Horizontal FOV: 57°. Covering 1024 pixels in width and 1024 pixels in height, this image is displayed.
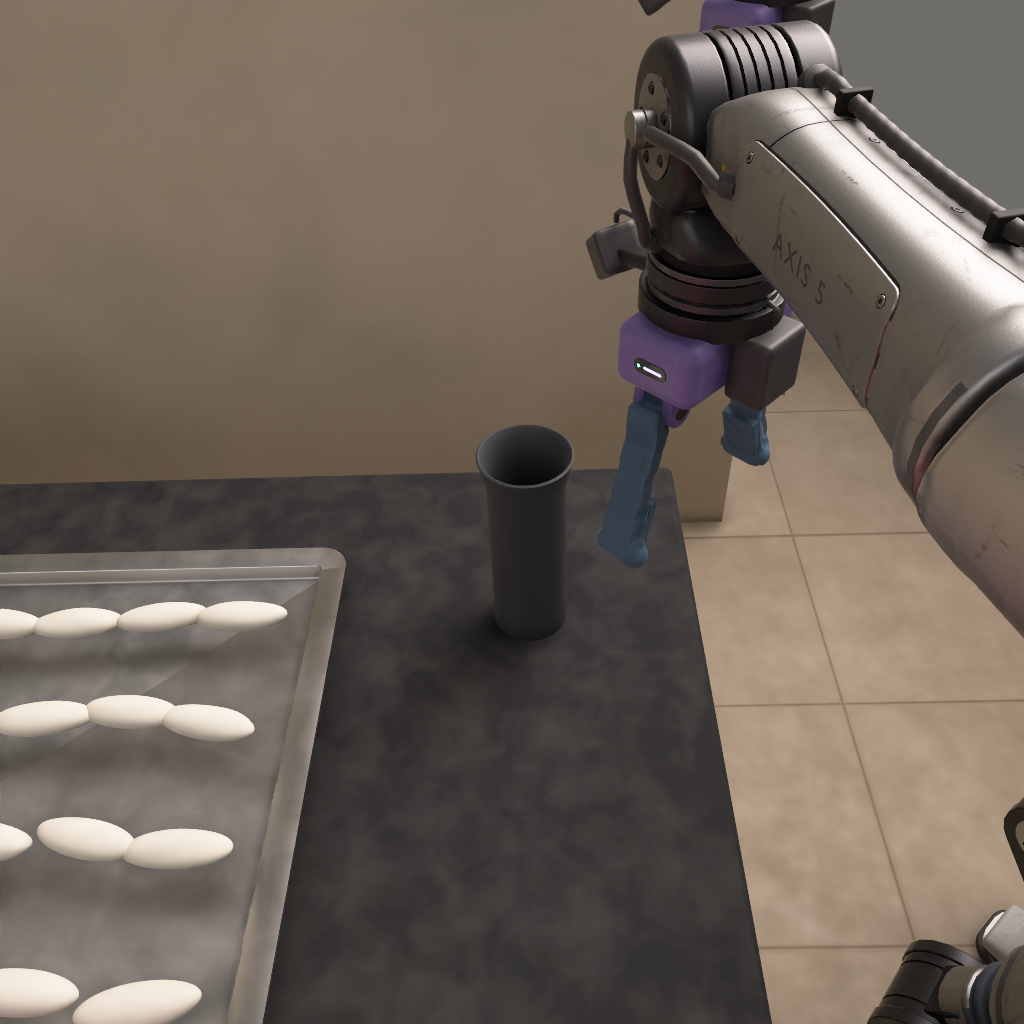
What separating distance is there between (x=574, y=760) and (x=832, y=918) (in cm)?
86.7

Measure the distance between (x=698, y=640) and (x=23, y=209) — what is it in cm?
140.0

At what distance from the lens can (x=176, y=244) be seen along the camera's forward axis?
1.672 metres

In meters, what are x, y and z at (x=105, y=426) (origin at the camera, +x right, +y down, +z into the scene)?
(-0.851, -0.179, 1.958)

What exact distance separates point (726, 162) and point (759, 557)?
178.6 centimetres

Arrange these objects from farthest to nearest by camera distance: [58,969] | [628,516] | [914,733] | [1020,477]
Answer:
[914,733] > [58,969] > [628,516] > [1020,477]

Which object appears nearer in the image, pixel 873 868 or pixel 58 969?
pixel 58 969

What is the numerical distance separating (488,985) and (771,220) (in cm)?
63.0

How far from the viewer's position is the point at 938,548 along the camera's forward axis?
205.5 centimetres

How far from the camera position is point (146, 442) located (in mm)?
1987

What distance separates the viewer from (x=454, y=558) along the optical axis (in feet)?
3.489

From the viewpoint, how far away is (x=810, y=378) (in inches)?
99.48

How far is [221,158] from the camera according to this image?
1.564 metres

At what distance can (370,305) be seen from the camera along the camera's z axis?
1.756 m

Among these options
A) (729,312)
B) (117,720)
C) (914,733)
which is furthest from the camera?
(914,733)

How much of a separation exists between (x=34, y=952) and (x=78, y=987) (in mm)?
53

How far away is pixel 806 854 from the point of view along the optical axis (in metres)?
1.562

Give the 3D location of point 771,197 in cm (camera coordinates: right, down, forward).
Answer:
(8.8, -10.7, 31.8)

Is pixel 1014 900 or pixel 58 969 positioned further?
pixel 1014 900

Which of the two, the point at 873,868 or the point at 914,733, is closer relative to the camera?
the point at 873,868

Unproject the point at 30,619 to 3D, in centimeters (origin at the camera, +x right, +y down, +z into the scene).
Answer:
(-48.2, 10.8, 93.7)

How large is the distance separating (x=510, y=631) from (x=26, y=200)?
1247 mm

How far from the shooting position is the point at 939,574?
6.563 ft
